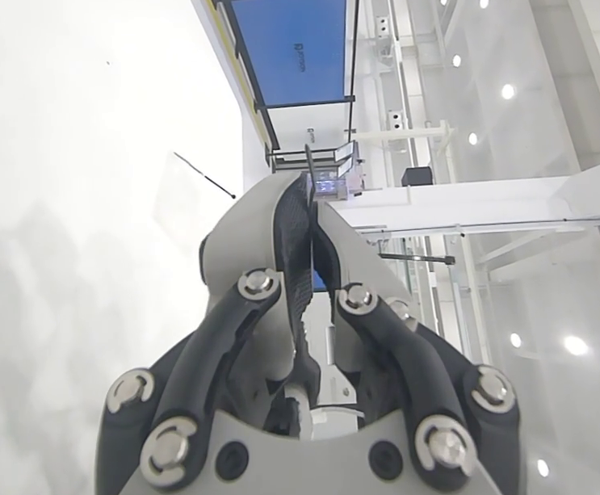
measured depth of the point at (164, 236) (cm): 38.3
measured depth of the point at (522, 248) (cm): 471.9
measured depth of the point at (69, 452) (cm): 24.6
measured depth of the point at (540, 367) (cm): 452.8
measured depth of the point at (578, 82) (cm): 347.8
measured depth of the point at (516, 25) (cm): 402.4
